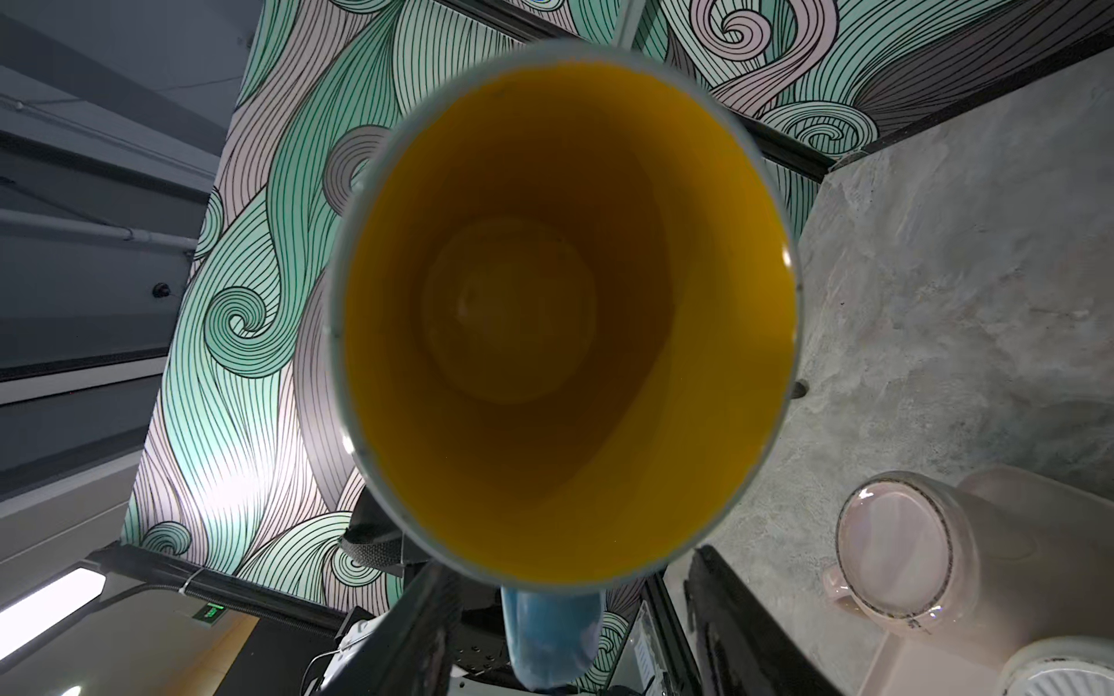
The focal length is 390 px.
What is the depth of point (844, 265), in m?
0.53
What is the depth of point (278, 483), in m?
0.70
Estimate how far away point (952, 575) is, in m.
0.20
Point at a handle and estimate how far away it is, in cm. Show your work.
Position in the image: (551, 624)
Opposite edges: (506, 638), (598, 642)
Apparent size = sqrt((598 - 506)**2 + (642 - 638)**2) = 92 px
True size ~ 2.1 cm
Distance = focal length * true size / apparent size = 390 * 2.1 / 92 = 8.9 cm
